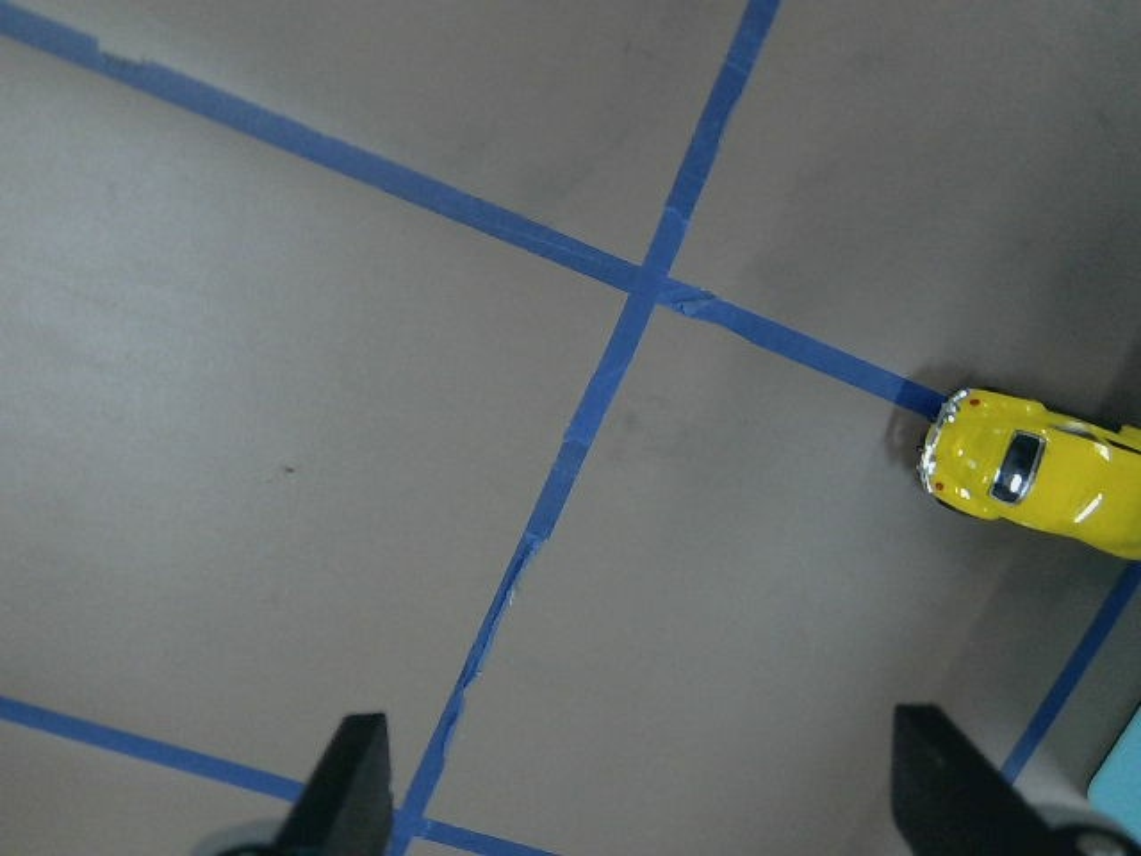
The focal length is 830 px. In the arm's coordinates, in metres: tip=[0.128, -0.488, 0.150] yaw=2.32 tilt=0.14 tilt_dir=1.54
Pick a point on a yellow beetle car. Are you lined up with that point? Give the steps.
Yellow beetle car: at (1001, 455)
Going straight down, the gripper lands at: (565, 497)
Error right in the image: about 0.154 m
Error up in the image: about 0.015 m
Image right, in the arm's axes = (cos(yaw), sin(yaw)) = (cos(2.32), sin(2.32)) = (-0.681, 0.732)
Image up, in the arm's axes = (-sin(yaw), cos(yaw)) = (-0.732, -0.681)
Move = error right * image right + error up * image up = 0.154 * (-0.681, 0.732) + 0.015 * (-0.732, -0.681) = (-0.116, 0.103) m
Target = tip + move = (0.128, -0.488) + (-0.116, 0.103) = (0.012, -0.385) m
Length of the move = sqrt((-0.116)^2 + 0.103^2) = 0.155 m
Lined up (within 0.02 m)? 0.155 >= 0.02, so no
